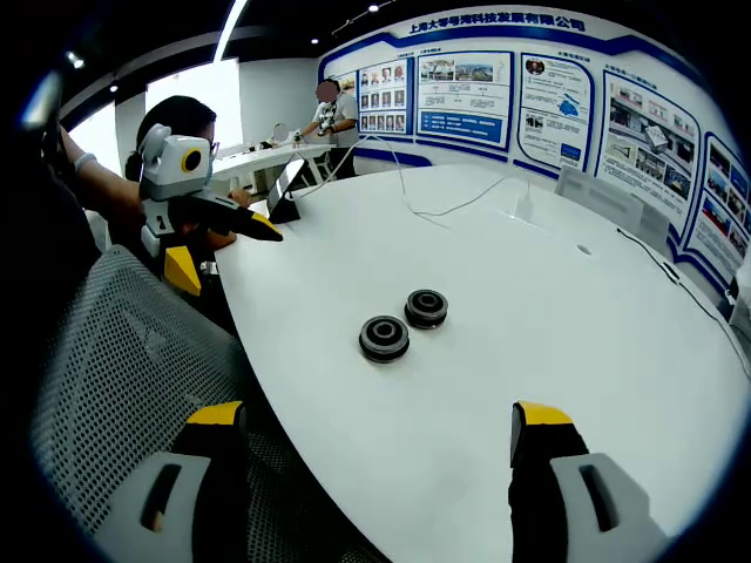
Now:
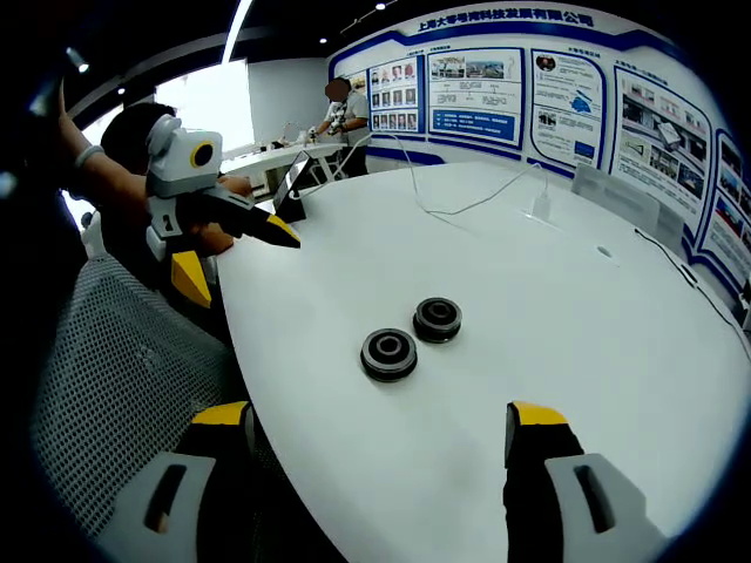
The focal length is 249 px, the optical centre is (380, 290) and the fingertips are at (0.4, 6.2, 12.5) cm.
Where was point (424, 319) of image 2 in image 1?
[414, 308]
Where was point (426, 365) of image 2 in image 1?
[417, 348]
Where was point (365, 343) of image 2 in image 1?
[363, 328]
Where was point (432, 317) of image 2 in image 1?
[421, 306]
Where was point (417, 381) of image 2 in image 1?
[409, 362]
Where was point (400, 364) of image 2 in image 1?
[394, 345]
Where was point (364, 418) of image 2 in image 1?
[363, 394]
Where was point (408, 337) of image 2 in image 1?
[401, 323]
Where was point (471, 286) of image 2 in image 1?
[457, 280]
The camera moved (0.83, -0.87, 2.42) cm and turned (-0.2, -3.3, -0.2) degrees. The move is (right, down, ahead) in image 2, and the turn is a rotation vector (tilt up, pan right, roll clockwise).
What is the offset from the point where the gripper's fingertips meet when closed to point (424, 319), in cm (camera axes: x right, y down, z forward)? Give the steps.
In image 1: (414, 308)
Lens distortion: small
With the camera's turn undone = (414, 308) rotated by (0.2, 3.3, 0.2) degrees = (429, 307)
Shift in y = 307 - 319 = -12 px
Pixels from centre = 307 - 290 = 17 px
Depth = (focal length * move down - pixels from centre * move ahead) / shift = (249 * (-0.87) - 17 * 2.42) / (-12) = (-216.63 - 41.14) / (-12) = -257.77 / (-12) = 21.5 cm
Right of the camera = (x - centre x) * depth / focal length = (424 - 380) * 21.5 / 249 = 3.8 cm
Down from the camera = (y - centre y) * depth / focal length = (319 - 290) * 21.5 / 249 = 2.5 cm
Offset = (right, down, depth) - fingertips = (3.8, 2.5, 21.5) - (0.4, 6.2, 12.5) = (3.4, -3.7, 9.0) cm
Between the fingers? no
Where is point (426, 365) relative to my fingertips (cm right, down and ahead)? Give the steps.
In image 1: (417, 348)
Lens distortion: too large to triangulate
Depth by eye ≈ 19.3 cm
Right of the camera ≈ 3.8 cm
Down from the camera ≈ 6.1 cm
Offset = (right, down, depth) - fingertips = (3.8, 6.1, 19.3) - (0.4, 6.2, 12.5) = (3.4, -0.1, 6.8) cm
Between the fingers? no
